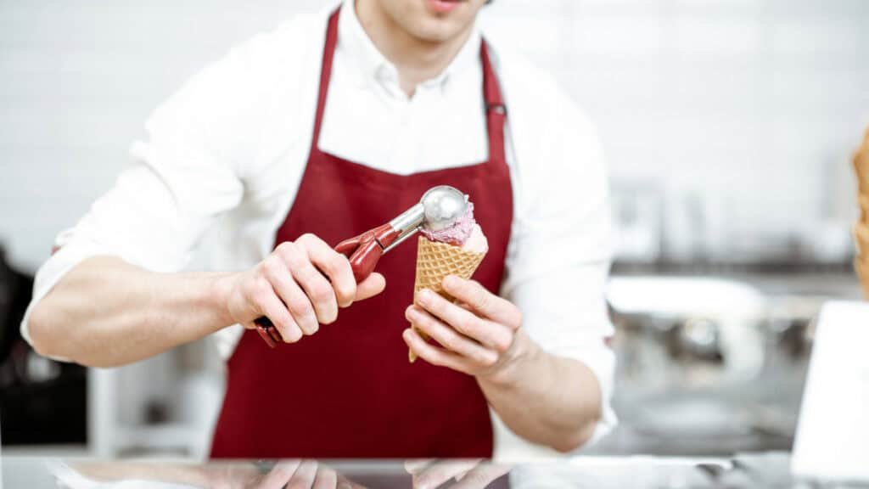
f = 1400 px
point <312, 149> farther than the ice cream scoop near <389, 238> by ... 0.40 meters
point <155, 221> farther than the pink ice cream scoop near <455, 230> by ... 0.26 meters
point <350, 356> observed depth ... 1.63 meters
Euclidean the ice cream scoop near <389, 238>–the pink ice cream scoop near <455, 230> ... 0.07 meters
